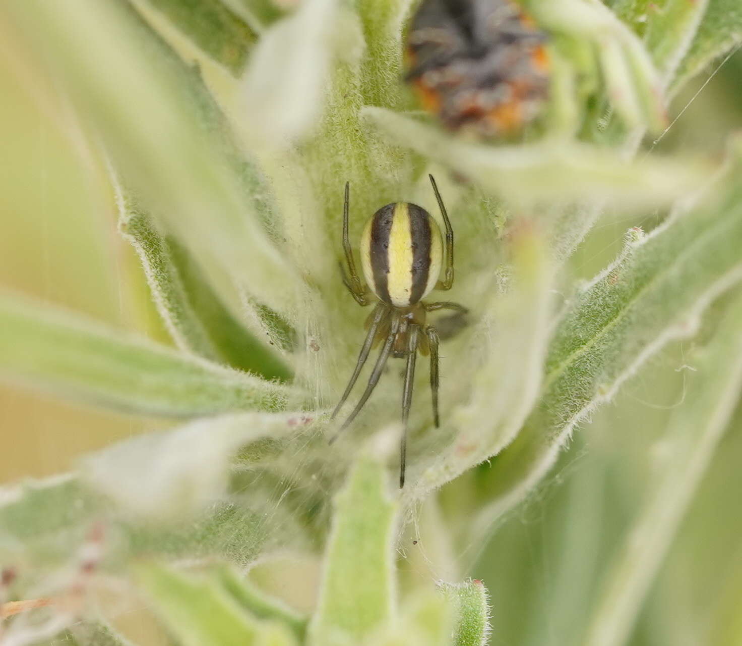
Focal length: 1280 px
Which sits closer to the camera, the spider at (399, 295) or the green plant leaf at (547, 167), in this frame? the green plant leaf
